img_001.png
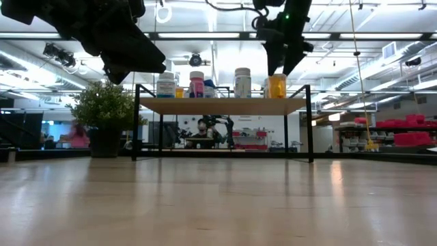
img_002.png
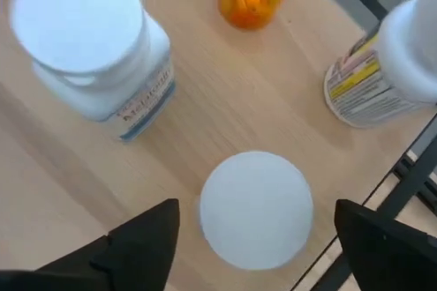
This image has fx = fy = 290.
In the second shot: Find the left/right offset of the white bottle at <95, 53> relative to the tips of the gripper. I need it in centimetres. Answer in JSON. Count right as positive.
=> {"right_cm": -5.4}
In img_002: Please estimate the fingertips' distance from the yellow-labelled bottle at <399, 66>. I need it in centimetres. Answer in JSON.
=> {"estimate_cm": 9.0}
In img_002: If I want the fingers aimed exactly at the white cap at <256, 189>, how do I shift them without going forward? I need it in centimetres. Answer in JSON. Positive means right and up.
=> {"right_cm": -0.2, "up_cm": 0.7}
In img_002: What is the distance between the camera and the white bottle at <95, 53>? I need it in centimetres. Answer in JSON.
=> {"estimate_cm": 8.9}
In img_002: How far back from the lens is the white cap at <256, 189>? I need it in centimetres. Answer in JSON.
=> {"estimate_cm": 10.8}
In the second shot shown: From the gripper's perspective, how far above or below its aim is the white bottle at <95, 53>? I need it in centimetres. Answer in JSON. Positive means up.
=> {"up_cm": 5.6}
